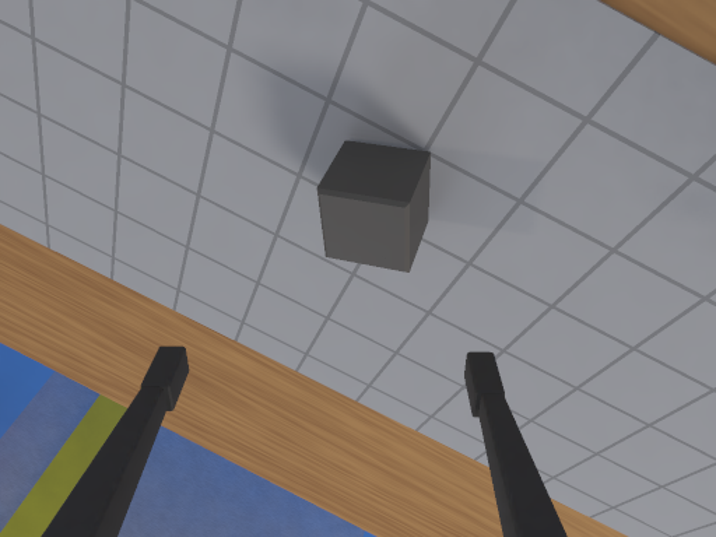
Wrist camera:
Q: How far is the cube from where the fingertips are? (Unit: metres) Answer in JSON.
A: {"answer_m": 0.056}
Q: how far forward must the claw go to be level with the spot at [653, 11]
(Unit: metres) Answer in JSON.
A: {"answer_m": 0.044}
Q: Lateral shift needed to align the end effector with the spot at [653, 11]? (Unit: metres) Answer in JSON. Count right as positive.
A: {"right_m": 0.087}
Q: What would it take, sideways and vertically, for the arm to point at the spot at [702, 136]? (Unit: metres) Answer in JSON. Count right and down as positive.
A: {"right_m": 0.110, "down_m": -0.050}
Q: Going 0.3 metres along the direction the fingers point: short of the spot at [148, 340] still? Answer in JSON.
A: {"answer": false}
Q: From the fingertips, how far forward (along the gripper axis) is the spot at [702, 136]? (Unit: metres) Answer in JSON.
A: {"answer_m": 0.045}
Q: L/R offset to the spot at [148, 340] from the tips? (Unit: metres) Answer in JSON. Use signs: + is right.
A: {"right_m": -0.124}
